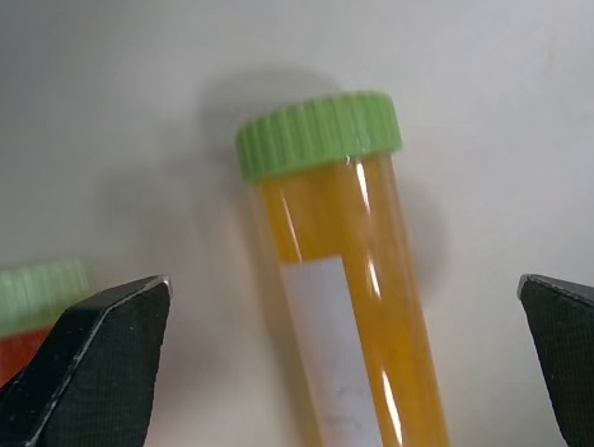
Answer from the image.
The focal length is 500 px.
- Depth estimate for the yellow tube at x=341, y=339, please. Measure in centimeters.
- 10.1cm
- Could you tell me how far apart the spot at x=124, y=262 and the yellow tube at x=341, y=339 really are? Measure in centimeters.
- 5.5cm
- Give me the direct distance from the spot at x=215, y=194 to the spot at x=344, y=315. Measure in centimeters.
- 4.4cm
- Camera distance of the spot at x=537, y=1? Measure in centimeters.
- 12.1cm
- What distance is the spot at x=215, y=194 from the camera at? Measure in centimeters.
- 12.1cm
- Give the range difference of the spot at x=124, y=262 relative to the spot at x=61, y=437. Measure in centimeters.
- 6.0cm
